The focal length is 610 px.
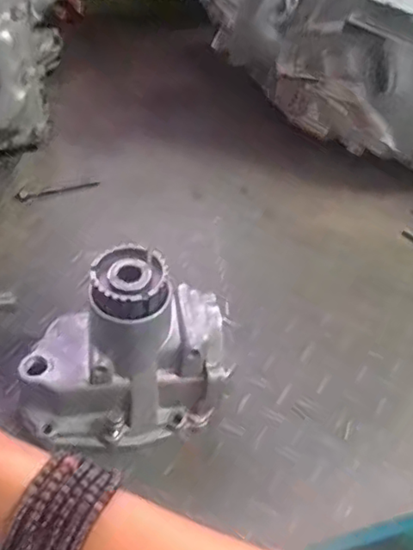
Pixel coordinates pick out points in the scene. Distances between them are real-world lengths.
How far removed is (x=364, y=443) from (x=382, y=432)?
0.02 metres

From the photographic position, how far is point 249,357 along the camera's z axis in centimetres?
60.1

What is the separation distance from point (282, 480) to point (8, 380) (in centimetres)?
26.9

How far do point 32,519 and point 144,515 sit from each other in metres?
0.05

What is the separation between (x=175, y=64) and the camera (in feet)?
3.81

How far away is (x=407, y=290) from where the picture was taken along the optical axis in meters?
0.68

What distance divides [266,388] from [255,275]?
6.01 inches

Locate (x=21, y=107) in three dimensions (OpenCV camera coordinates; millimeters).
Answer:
(-232, -210, 758)

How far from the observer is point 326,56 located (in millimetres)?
795

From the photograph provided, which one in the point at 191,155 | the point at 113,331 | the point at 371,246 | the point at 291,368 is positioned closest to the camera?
the point at 113,331

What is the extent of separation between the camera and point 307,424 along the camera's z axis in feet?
1.82

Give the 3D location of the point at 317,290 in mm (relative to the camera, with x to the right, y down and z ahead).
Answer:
(124, 17, 676)

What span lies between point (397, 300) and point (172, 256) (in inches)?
10.03

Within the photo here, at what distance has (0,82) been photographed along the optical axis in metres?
0.71

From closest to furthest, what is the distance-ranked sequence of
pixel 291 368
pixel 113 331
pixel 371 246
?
1. pixel 113 331
2. pixel 291 368
3. pixel 371 246

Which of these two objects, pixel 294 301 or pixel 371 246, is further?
pixel 371 246

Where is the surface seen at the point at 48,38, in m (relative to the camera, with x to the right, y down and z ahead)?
(-0.249, -0.374, 0.952)

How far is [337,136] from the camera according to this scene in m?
0.86

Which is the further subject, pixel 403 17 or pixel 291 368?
pixel 403 17

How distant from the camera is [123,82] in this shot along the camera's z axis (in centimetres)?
109.7

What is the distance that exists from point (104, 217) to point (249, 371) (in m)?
0.27

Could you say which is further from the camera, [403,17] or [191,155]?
[191,155]

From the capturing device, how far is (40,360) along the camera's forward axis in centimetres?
51.5
